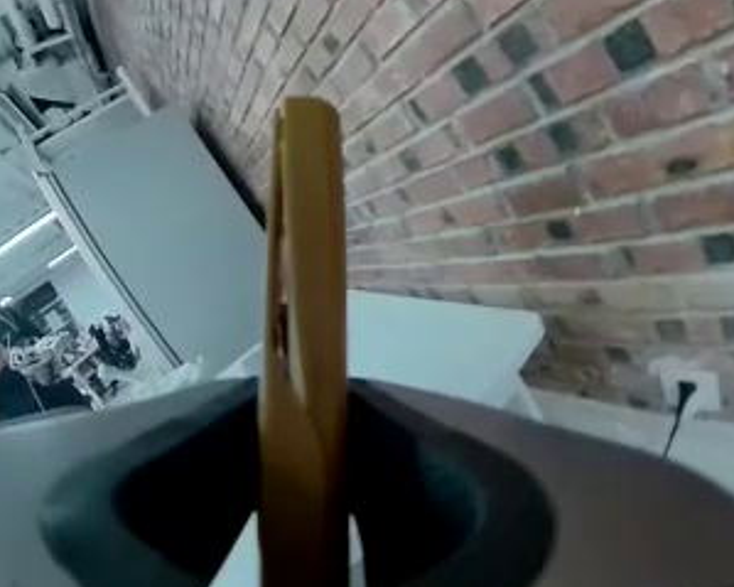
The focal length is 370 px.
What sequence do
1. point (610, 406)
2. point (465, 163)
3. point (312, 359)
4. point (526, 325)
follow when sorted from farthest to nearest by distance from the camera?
point (610, 406), point (465, 163), point (526, 325), point (312, 359)

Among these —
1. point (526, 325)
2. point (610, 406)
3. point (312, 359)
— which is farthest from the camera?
point (610, 406)

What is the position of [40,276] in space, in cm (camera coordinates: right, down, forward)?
(-398.1, 1.5, 361.4)

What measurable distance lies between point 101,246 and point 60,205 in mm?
198

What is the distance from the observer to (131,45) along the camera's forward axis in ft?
4.12

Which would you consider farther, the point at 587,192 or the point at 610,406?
the point at 610,406

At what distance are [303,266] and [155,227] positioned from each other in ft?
3.92

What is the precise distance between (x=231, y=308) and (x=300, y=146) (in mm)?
1200

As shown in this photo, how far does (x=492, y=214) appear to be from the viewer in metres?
0.56

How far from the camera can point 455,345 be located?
17.41 inches

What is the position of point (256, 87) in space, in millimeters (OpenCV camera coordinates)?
(-262, -491, 771)

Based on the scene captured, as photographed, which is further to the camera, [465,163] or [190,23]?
[190,23]

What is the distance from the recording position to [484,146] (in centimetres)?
47.6

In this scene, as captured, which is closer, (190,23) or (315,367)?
(315,367)

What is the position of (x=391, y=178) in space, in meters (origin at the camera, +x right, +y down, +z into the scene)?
(0.049, -0.212, 0.671)

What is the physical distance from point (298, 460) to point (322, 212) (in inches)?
2.59

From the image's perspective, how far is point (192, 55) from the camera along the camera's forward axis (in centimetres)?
88.8

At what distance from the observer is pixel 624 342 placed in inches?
21.37

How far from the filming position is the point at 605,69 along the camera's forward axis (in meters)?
0.30

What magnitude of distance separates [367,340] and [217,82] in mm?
863

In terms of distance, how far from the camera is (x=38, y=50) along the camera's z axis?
50.77 inches

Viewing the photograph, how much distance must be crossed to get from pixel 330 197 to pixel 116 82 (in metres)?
2.89

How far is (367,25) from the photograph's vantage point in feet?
1.46
